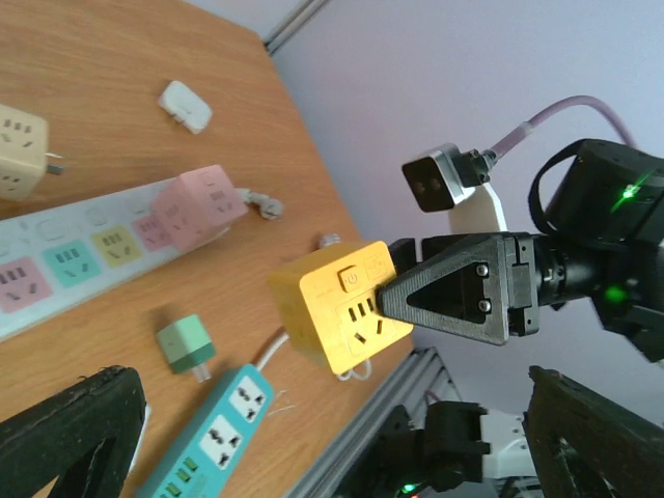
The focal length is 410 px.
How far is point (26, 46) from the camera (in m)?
0.41
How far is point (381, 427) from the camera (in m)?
0.57
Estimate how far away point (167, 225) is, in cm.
40.0
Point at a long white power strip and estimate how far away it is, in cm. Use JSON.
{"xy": [67, 253], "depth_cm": 32.3}
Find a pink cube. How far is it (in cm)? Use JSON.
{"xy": [199, 204], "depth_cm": 37.6}
